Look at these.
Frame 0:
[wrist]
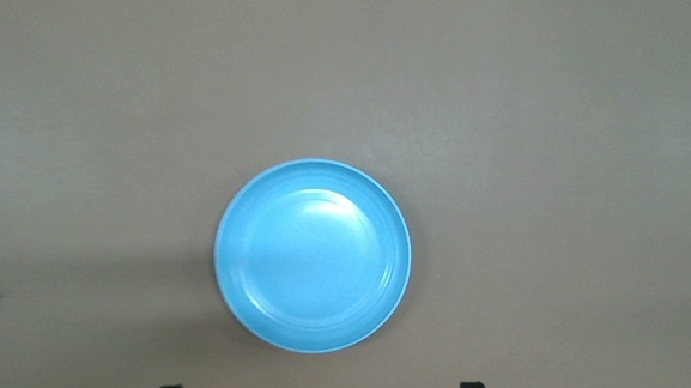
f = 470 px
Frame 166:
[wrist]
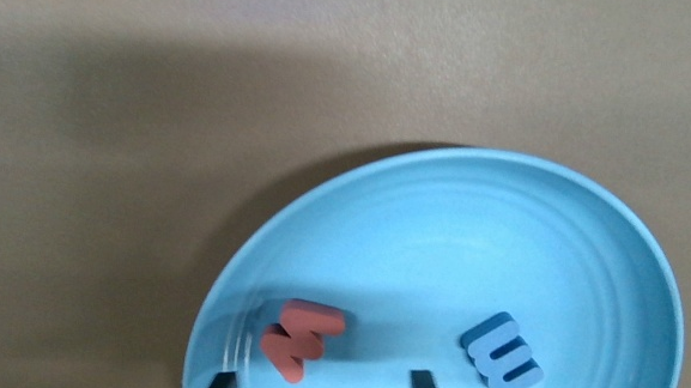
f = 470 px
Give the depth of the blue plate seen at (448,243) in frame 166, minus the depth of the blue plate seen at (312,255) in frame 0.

-12.3 inches.

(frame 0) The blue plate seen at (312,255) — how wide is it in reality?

Roughly 7.9 inches.

